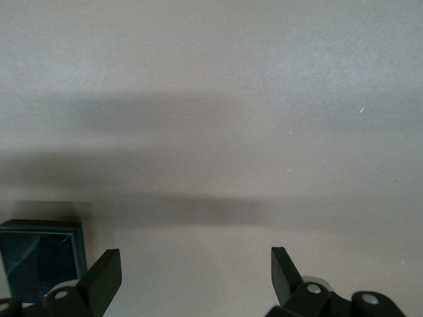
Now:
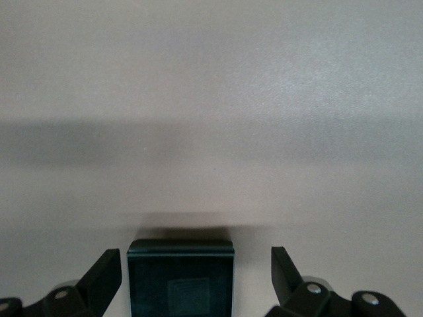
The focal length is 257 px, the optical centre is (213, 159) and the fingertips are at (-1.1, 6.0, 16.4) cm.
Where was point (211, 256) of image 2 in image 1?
[53, 234]
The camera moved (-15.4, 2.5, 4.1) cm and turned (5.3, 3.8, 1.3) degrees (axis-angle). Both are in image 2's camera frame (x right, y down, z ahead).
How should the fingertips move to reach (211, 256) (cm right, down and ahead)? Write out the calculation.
Same point in image 1: (53, 234)
Lens distortion: small
With the camera's turn undone = (53, 234) rotated by (-5.3, -3.8, -1.3) degrees = (24, 269)
Parallax in x = 24 − 211 = -187 px
Pixels from centre = 24 − 213 = -189 px
Depth = (focal length × move right − pixels from centre × move ahead) ÷ parallax = (257 × (-15.4) − (-189) × 4.1) ÷ (-187) = (-3957.8 − (-774.9)) ÷ (-187) = -3182.9 ÷ (-187) = 17.0 cm
Right of the camera = (x − centre x) × depth ÷ focal length = (211 − 213) × 17.0 ÷ 257 = -0.1 cm
Down from the camera = (y − centre y) × depth ÷ focal length = (256 − 159) × 17.0 ÷ 257 = 6.4 cm
From the fingertips = (right, down, depth) − fingertips = (-0.1, 6.4, 17.0) − (-1.1, 6.0, 16.4) = (1.0, 0.4, 0.6) cm
Would closing now pinch that exact spot? maybe
